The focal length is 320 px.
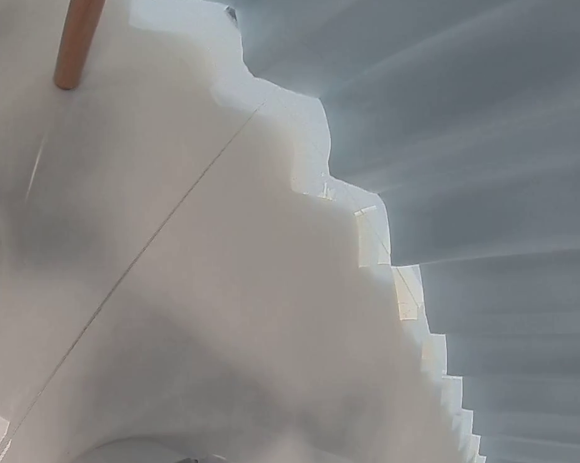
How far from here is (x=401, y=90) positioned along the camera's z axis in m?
0.432

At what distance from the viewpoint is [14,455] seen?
0.524 ft

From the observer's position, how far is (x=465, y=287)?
2.082ft

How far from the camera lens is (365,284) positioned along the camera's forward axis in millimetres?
589

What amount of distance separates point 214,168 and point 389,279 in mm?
431

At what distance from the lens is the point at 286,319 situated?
16.70 inches

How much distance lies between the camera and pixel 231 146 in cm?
41.7

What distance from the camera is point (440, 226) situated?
553mm

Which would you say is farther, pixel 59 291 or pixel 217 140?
pixel 217 140

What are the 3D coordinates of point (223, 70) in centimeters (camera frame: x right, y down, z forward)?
(-8.2, -23.0, 44.1)

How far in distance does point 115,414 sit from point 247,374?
0.166 metres

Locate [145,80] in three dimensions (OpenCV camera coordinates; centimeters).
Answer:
(-15.6, -18.3, 34.4)

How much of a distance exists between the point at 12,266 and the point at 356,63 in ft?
1.549

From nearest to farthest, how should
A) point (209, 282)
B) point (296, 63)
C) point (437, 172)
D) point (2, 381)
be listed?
point (2, 381)
point (209, 282)
point (296, 63)
point (437, 172)

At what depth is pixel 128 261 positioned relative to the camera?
0.926ft

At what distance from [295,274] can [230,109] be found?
0.241 metres

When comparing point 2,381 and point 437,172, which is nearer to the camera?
point 2,381

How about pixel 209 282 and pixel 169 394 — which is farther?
pixel 209 282

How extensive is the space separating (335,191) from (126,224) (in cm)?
37.0

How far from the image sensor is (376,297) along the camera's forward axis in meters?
0.610

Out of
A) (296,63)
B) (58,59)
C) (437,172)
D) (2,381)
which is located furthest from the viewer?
(437,172)

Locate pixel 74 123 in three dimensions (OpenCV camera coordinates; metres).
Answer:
(-0.202, -0.117, 0.271)

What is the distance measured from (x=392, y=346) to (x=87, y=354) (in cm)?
56.6
